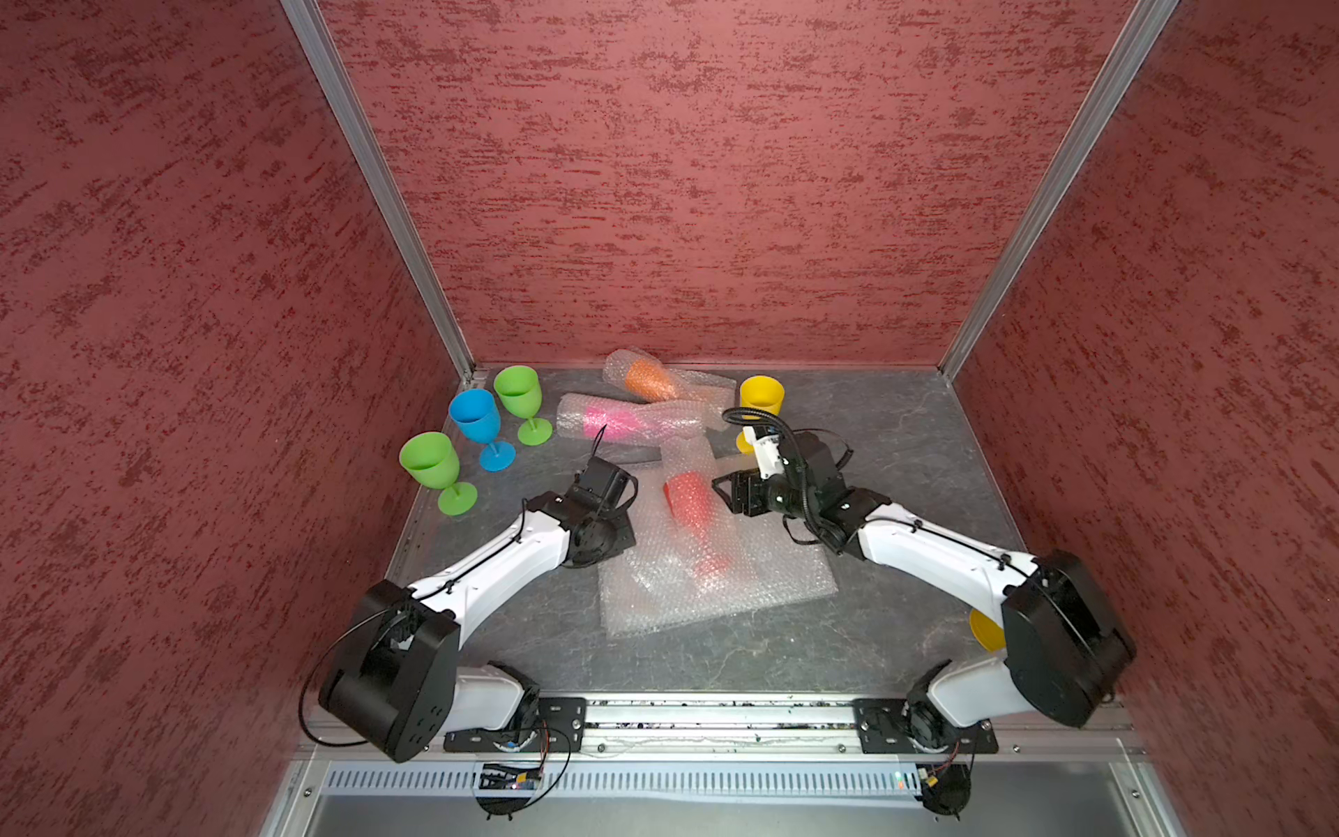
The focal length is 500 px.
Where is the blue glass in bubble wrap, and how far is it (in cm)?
(471, 409), 99.4 cm
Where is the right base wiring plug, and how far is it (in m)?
(942, 785), 0.722 m
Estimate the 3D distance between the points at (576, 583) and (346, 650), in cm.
48.0
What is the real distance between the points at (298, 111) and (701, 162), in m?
0.602
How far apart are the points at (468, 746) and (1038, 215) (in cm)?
131.1
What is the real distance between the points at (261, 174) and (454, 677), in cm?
68.9
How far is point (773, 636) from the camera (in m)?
0.847
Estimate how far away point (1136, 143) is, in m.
0.757
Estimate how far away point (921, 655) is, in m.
0.827
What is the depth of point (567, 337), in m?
1.200
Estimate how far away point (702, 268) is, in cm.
103.0
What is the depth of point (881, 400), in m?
1.180
